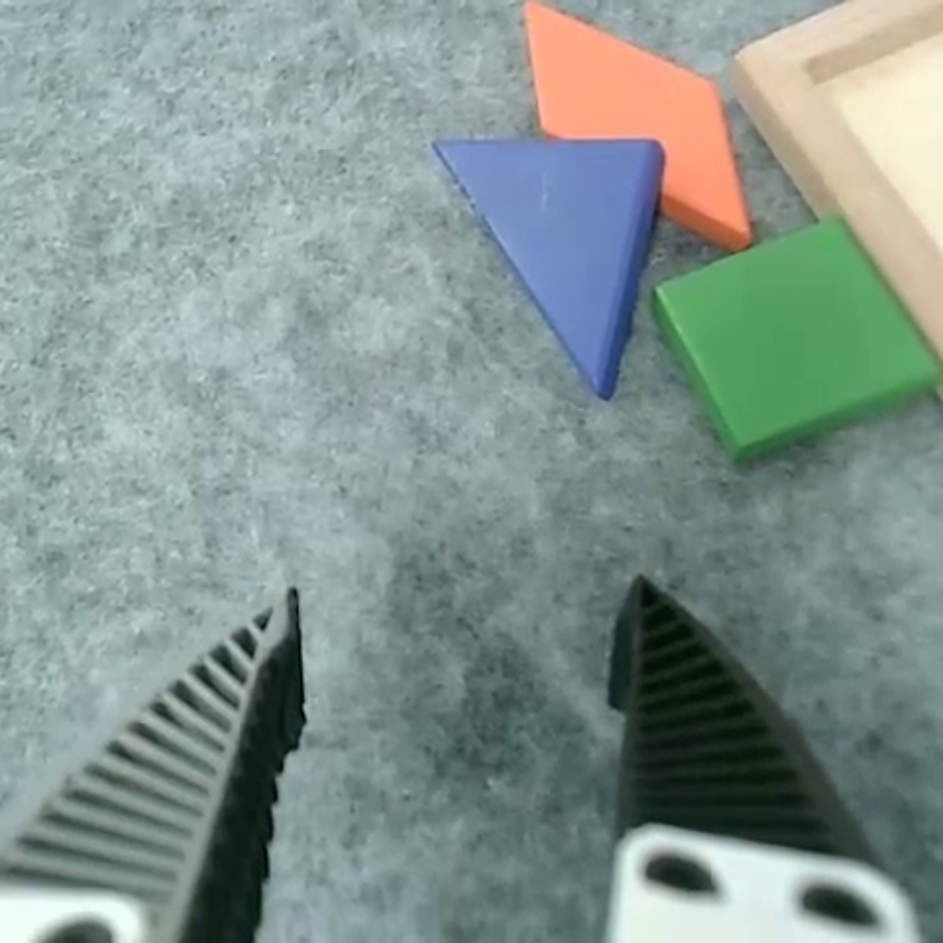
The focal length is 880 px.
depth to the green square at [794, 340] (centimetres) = 15.5
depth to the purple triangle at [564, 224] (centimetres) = 17.0
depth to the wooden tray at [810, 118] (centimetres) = 17.1
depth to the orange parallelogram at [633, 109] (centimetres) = 17.8
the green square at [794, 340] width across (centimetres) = 3.7
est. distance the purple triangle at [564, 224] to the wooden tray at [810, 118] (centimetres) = 5.2
